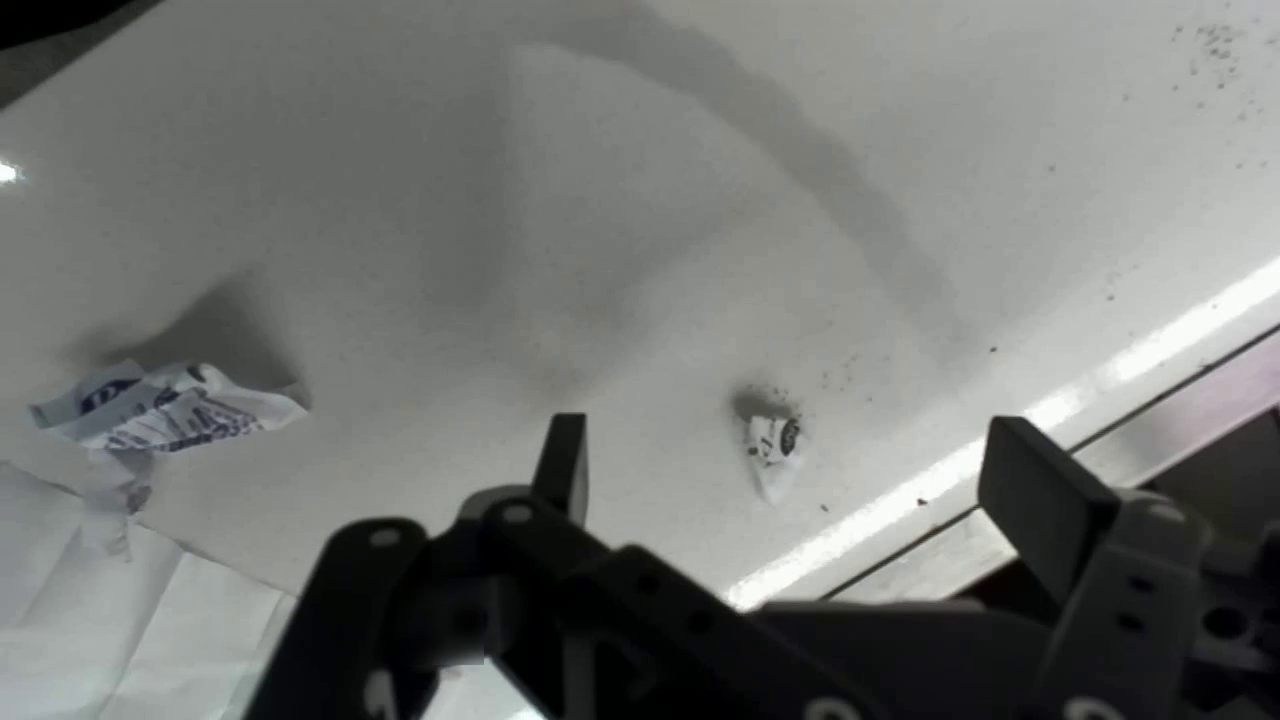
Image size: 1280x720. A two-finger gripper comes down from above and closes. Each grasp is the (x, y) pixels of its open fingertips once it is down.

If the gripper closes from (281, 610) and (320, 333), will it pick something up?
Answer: No

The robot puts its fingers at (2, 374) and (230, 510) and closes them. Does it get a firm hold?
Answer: Yes

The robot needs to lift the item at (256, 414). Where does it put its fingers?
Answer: [[157, 586], [203, 306]]

